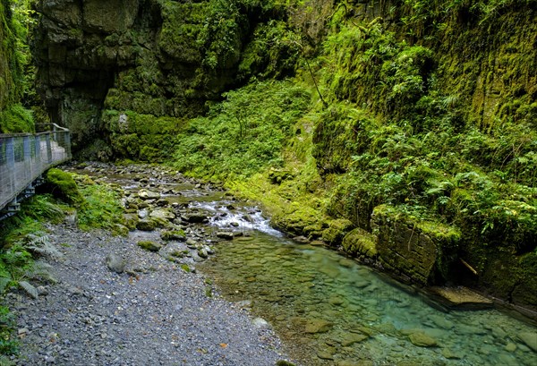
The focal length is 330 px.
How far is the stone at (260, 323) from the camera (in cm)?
673.6
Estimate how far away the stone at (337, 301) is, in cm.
784.0
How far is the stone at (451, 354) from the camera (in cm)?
604.7
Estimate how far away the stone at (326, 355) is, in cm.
593.8
